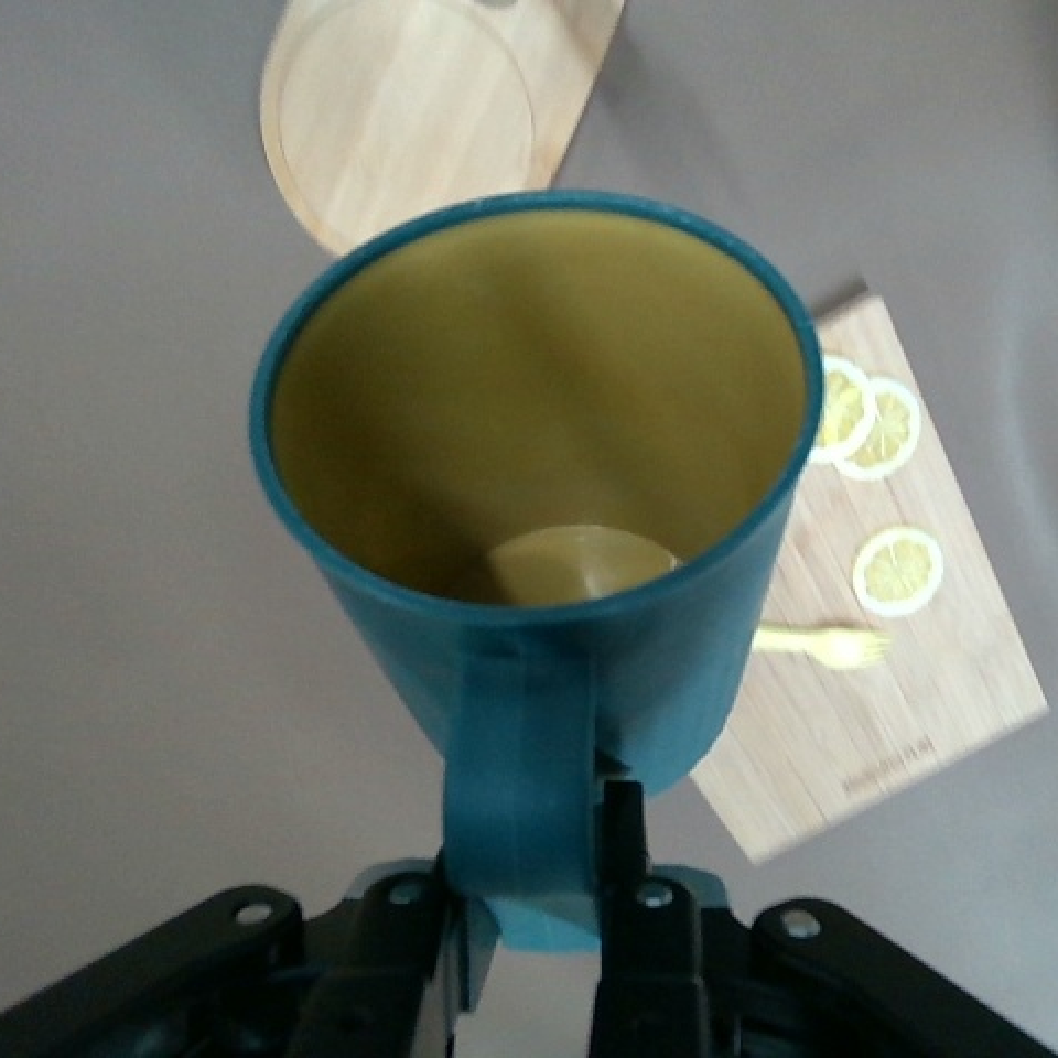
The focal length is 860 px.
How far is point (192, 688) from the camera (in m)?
0.52
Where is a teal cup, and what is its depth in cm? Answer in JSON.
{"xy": [536, 413], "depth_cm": 17.5}
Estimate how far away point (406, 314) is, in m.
0.15
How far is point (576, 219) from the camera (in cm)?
14.2
